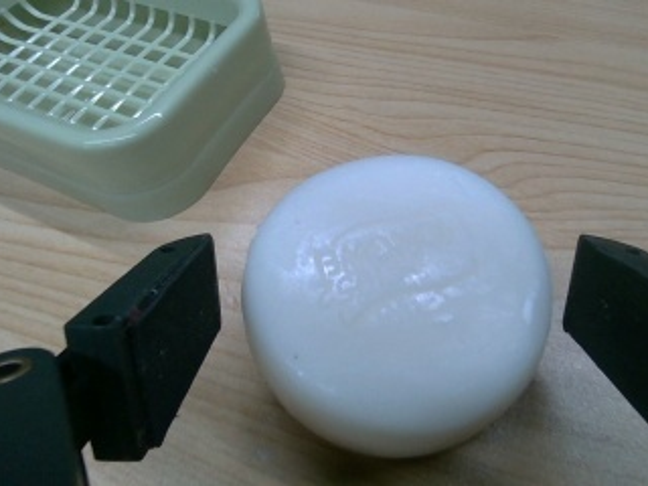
the spot at (626, 308) camera range = 7.4 cm
the spot at (472, 308) distance from viewpoint = 8.2 cm
estimated depth of the spot at (94, 39) = 18.1 cm
direct distance the spot at (120, 27)–the spot at (94, 39) = 1.2 cm
far object the spot at (41, 286) vs the spot at (120, 27) = the spot at (120, 27)
nearer item, the spot at (160, 314) vs the spot at (393, 187) = the spot at (160, 314)
